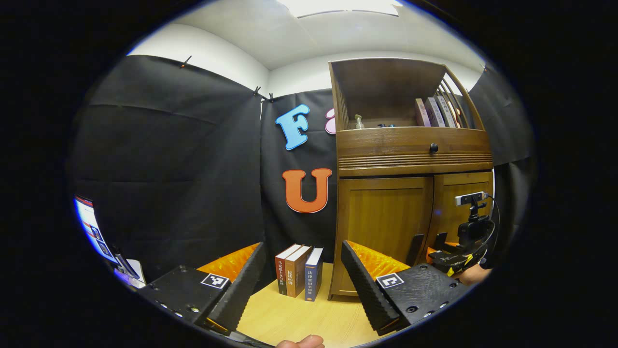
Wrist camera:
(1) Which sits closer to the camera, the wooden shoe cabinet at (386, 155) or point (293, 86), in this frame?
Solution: the wooden shoe cabinet at (386, 155)
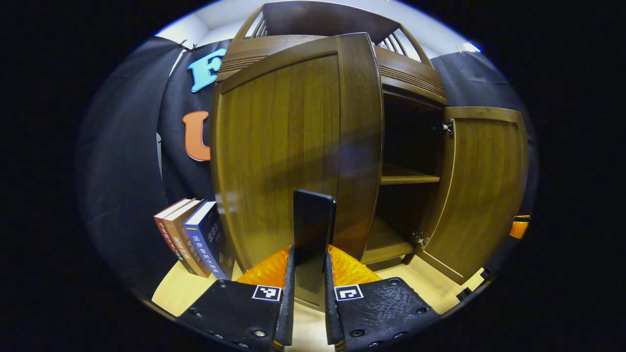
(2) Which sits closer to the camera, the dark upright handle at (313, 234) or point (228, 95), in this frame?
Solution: the dark upright handle at (313, 234)
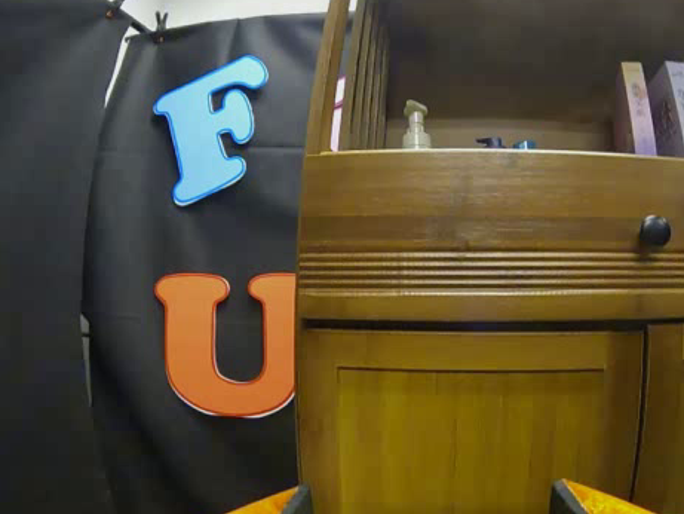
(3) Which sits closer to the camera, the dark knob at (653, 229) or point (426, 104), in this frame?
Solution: the dark knob at (653, 229)
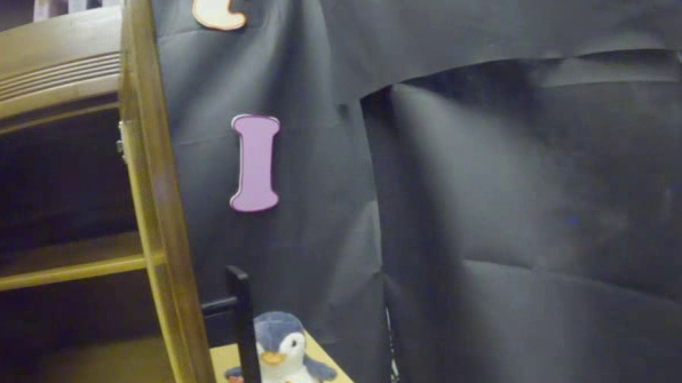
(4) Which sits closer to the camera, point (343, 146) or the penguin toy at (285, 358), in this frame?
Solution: the penguin toy at (285, 358)
